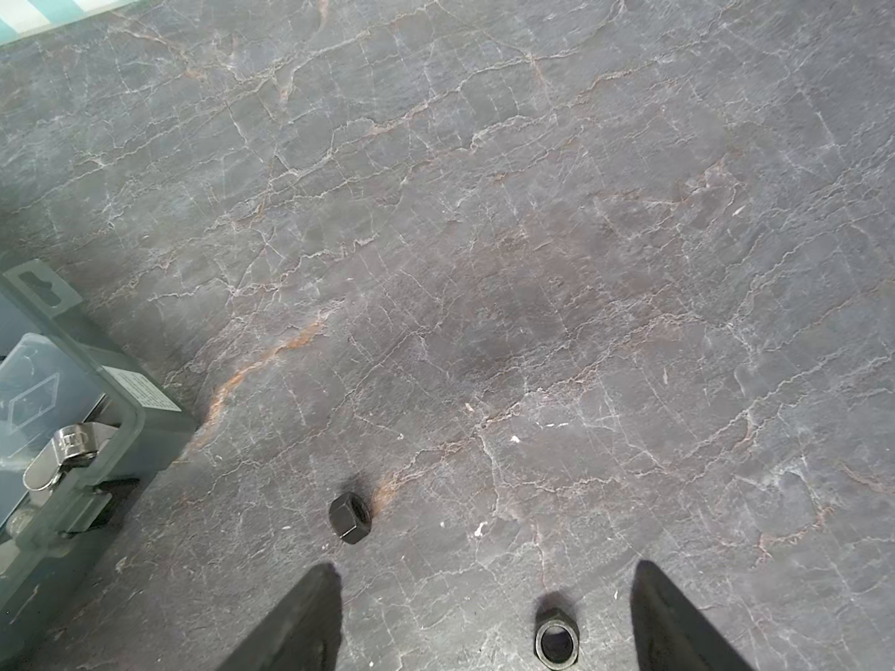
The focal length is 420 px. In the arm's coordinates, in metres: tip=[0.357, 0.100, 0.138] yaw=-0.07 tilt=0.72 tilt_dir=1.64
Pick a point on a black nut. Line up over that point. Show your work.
Black nut: at (349, 509)
Spot straight below the gripper: (510, 523)
Gap right in the image ≈ -0.078 m
Gap up in the image ≈ 0.009 m
Image right, in the arm's axes = (cos(yaw), sin(yaw)) = (cos(-0.07), sin(-0.07)) = (0.998, -0.070)
Image up, in the arm's axes = (-sin(yaw), cos(yaw)) = (0.070, 0.998)
Move = gap right × image right + gap up × image up = -0.078 × (0.998, -0.070) + 0.009 × (0.070, 0.998) = (-0.077, 0.014) m
Target = tip + move = (0.357, 0.100) + (-0.077, 0.014) = (0.280, 0.114) m
Length of the move = √((-0.077)² + 0.014²) = 0.078 m
Lined up to begin with (within 0.02 m)? 0.078 ≥ 0.02, so no
